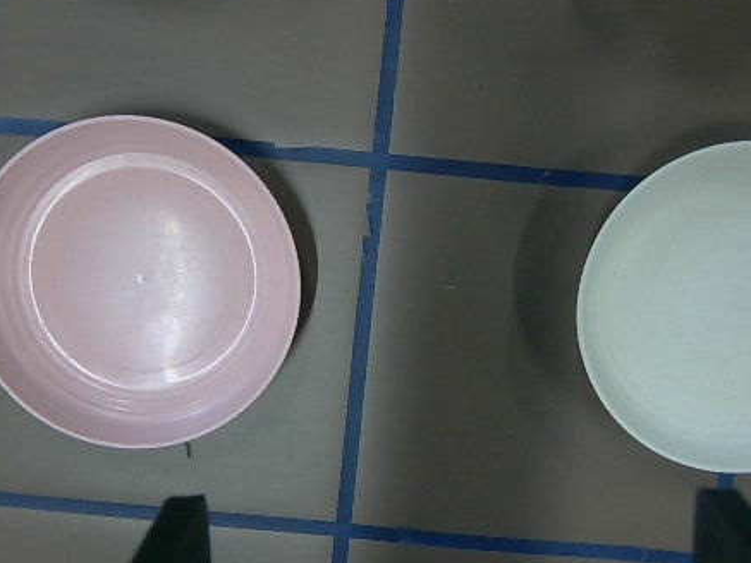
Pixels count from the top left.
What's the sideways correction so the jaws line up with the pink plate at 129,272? Left 17.4 cm.
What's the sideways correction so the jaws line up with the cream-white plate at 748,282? Right 20.9 cm.
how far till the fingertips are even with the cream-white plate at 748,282 Roughly 33.3 cm.
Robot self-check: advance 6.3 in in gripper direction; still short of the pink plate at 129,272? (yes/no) Yes.
